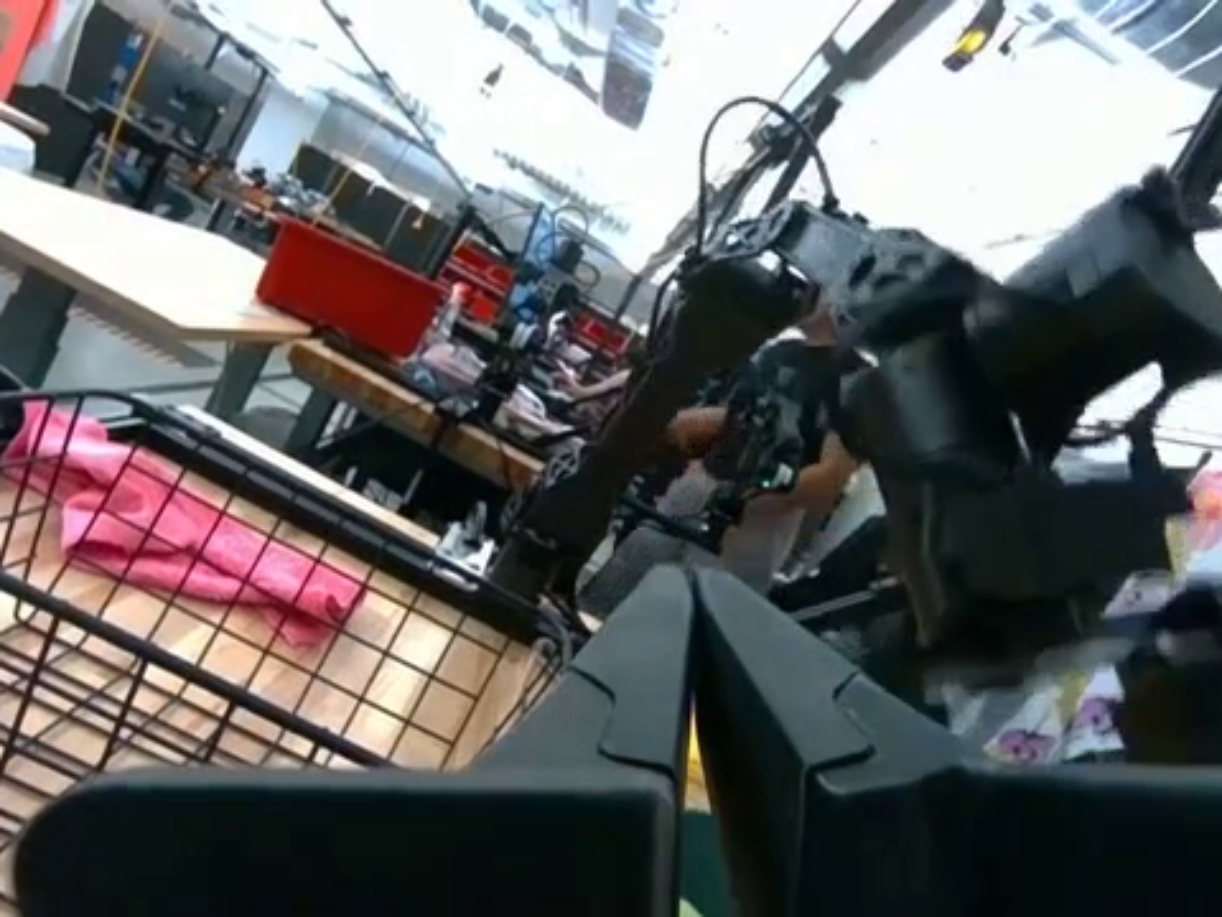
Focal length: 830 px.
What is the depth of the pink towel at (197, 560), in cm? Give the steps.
Actual span ≈ 24.6 cm
Edge pixels: (9, 444), (323, 638)
Span in pixels = sqrt((323 - 9)^2 + (638 - 444)^2) = 369 px
Depth = focal length * actual span / span in pixels = 830 * 24.6 / 369 = 55.3 cm
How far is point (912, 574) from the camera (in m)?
0.30
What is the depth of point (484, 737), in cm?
56.6
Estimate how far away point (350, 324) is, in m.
2.08
